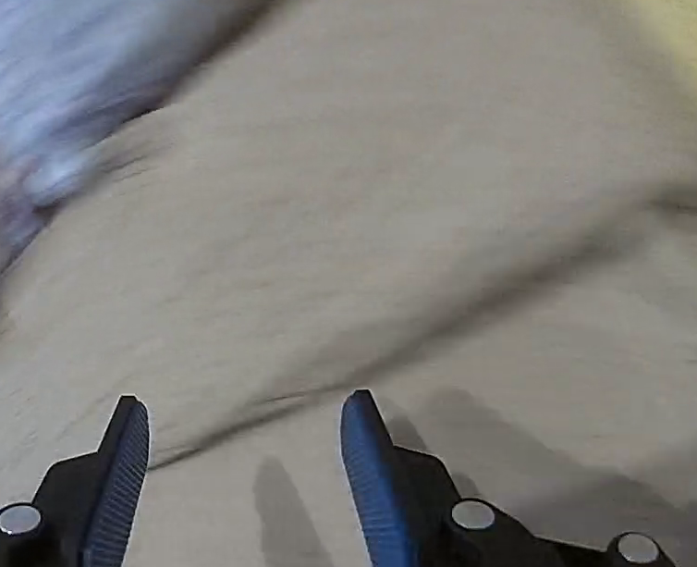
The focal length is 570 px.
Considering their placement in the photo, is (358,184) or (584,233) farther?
(358,184)

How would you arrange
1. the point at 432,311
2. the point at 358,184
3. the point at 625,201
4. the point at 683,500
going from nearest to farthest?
the point at 683,500 → the point at 625,201 → the point at 432,311 → the point at 358,184

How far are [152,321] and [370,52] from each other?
0.443 ft

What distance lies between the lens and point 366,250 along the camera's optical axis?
0.17 metres

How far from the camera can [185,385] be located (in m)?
0.20

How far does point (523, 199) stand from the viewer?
0.469 feet

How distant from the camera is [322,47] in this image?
0.663ft

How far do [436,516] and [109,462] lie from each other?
5.6 cm

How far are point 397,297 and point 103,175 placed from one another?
184 millimetres

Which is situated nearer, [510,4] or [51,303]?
[510,4]

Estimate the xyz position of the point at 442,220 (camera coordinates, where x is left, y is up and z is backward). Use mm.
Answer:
(-26, 17, -156)

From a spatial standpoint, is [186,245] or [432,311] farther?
[186,245]

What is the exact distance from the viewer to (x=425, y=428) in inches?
5.58

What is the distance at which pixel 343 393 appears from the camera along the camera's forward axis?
0.521 ft

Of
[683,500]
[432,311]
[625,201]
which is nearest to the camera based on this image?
[683,500]

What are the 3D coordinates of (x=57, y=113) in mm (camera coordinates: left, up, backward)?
(138, 83, -241)

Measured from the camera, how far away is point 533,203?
141mm

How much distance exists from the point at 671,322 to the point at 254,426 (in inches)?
4.86

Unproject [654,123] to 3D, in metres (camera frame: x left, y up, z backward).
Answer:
(-0.079, 0.038, -0.125)

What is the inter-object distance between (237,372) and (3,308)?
0.793ft

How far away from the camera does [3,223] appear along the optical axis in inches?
12.12

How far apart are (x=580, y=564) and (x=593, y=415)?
0.154 feet

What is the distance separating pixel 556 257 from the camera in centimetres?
13.4
